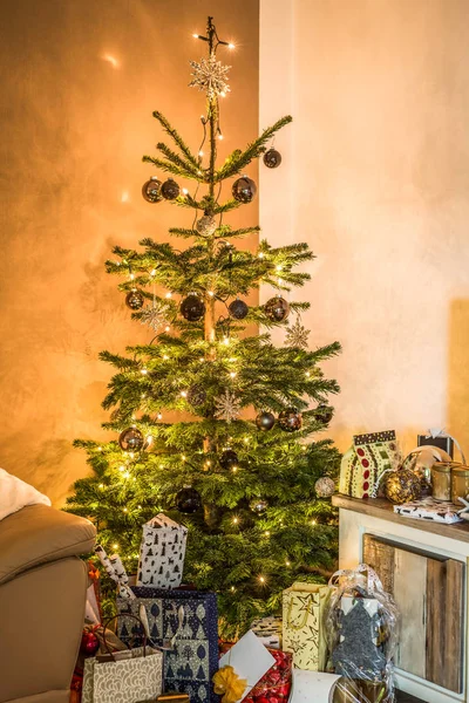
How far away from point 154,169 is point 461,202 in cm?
137

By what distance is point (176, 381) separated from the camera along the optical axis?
250cm

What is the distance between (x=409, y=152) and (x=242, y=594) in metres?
1.95

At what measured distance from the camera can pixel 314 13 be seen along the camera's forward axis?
11.9 feet

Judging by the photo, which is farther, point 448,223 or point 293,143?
point 293,143

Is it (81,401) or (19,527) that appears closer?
(19,527)

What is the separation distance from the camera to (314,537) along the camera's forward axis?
8.77 ft

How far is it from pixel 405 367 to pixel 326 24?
69.4 inches

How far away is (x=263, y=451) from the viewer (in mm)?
2736

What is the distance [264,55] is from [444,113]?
118 centimetres

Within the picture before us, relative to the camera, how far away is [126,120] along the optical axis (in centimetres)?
324

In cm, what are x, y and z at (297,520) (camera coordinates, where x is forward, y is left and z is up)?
(271, -24, -64)

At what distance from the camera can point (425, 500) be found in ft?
7.98

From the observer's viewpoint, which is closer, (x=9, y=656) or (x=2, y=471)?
(x=9, y=656)

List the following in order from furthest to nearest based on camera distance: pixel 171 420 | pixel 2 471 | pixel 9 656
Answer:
pixel 171 420
pixel 2 471
pixel 9 656

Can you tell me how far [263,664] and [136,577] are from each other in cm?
56

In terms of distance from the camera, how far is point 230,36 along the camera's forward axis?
360 centimetres

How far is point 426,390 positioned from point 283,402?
72cm

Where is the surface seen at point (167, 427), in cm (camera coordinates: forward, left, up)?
(276, 26, -29)

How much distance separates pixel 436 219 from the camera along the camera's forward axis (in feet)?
9.80

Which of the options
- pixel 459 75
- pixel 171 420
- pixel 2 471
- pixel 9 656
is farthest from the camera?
pixel 171 420

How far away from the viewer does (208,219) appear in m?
2.60

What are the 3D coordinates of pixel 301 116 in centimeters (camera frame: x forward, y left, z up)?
(370, -35, 121)
